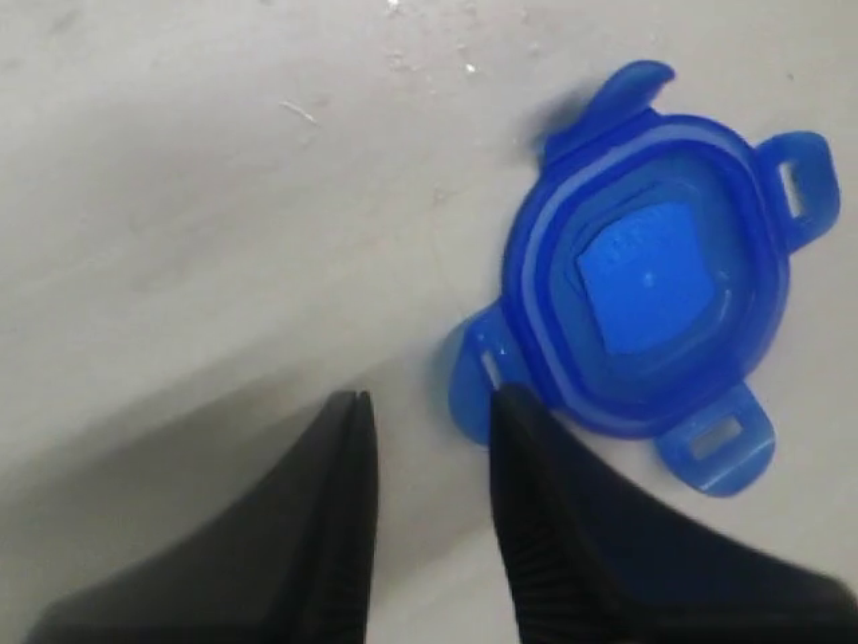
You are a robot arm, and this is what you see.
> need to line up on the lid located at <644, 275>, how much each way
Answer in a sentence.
Correction is 0.054 metres to the right and 0.016 metres up.
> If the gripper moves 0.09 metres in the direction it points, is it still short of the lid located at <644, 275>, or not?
No
